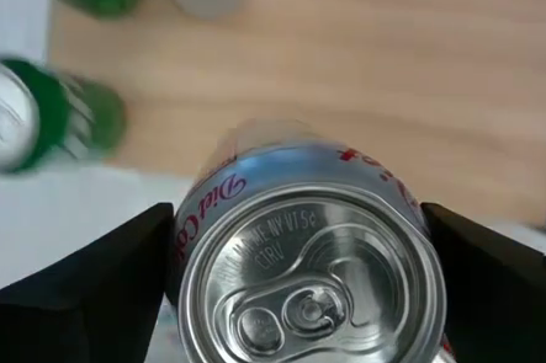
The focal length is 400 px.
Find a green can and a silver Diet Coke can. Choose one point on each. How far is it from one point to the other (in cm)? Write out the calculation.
Green can: pixel (19, 116), depth: about 20.0 cm
Silver Diet Coke can: pixel (306, 289), depth: about 8.0 cm
Gap in the image plane: about 13.3 cm
Depth gap = 20.0 - 8.0 = 12.0 cm
Straight-line distance = sqrt(gap in the image plane^2 + depth gap^2) = sqrt(13.3^2 + 12.0^2) = 17.9 cm
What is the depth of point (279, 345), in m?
0.08
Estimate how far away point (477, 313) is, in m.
0.08
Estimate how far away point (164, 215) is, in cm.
9.9
